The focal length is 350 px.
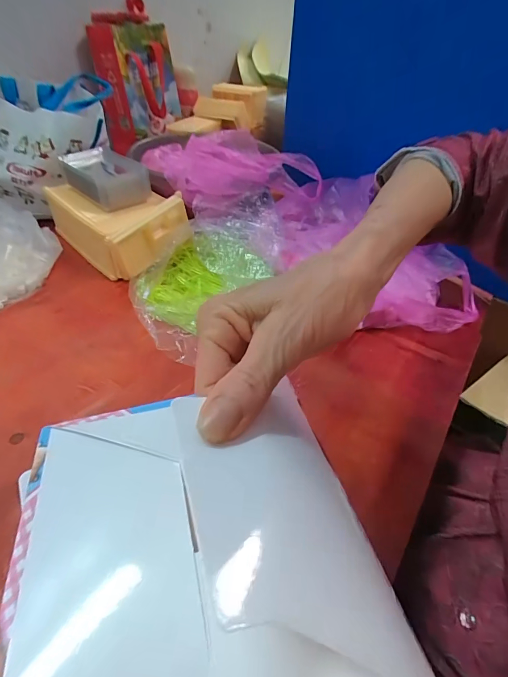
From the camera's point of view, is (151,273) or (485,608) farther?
(151,273)

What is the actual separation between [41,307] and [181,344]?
9.38 inches

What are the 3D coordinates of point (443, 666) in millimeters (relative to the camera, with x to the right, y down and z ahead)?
(142, 246, 265)

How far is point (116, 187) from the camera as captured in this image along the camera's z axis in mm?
534

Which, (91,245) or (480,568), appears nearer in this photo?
(480,568)

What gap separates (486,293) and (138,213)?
55.5 cm

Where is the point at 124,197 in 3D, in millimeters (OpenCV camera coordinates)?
(-199, -217, 544)

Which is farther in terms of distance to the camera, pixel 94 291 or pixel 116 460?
pixel 94 291

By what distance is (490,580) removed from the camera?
268 millimetres

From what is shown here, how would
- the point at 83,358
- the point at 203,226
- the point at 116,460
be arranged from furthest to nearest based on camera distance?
the point at 203,226
the point at 83,358
the point at 116,460

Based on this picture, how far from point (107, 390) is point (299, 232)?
373 millimetres

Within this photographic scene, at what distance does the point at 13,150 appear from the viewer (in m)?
0.612

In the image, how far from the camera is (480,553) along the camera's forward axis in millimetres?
283

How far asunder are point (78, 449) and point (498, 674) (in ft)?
1.032

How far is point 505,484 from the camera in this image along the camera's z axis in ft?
0.822

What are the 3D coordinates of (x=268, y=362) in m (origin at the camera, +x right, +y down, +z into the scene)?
(0.006, 0.010, 0.150)

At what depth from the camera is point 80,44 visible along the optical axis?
0.705m

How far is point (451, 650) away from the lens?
263 mm

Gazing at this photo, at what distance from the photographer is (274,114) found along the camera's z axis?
1003 millimetres

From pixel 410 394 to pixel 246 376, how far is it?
12.86 inches

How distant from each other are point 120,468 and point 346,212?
605mm

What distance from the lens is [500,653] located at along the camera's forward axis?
0.246 meters

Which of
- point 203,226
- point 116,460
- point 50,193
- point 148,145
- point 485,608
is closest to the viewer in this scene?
point 116,460
